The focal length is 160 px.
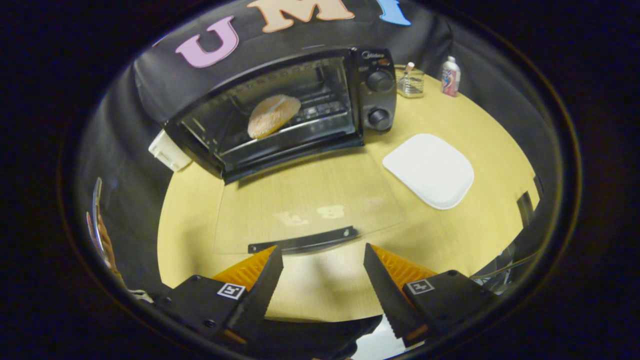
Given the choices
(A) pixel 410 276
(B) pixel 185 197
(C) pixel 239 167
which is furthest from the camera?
(B) pixel 185 197

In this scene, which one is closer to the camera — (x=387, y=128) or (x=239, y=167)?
(x=387, y=128)

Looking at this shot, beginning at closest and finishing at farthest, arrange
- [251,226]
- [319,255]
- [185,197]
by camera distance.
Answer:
1. [319,255]
2. [251,226]
3. [185,197]

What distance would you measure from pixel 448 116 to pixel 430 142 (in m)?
0.166

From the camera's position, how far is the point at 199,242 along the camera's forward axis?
0.234m

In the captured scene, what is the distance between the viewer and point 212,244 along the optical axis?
228 mm

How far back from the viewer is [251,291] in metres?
0.069

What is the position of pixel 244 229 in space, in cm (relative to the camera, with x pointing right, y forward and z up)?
(-12.8, 23.4, -7.9)

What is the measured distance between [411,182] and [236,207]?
294 millimetres

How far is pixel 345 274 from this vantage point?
17.6 cm

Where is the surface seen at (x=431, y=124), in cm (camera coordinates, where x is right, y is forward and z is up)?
(24.0, 28.4, 15.9)

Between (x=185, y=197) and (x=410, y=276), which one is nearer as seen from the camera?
(x=410, y=276)

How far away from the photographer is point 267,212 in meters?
0.243

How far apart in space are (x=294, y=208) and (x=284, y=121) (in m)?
0.151

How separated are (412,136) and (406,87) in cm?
21.7

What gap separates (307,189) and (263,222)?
0.302 ft

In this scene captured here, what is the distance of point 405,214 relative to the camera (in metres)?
0.203

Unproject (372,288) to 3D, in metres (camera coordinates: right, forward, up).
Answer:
(0.060, 0.161, -0.145)

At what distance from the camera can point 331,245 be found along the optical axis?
0.648ft

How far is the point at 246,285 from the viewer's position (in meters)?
0.075

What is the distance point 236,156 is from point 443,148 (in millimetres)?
376

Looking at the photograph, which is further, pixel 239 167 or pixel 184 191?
pixel 184 191

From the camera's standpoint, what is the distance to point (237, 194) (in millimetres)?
275
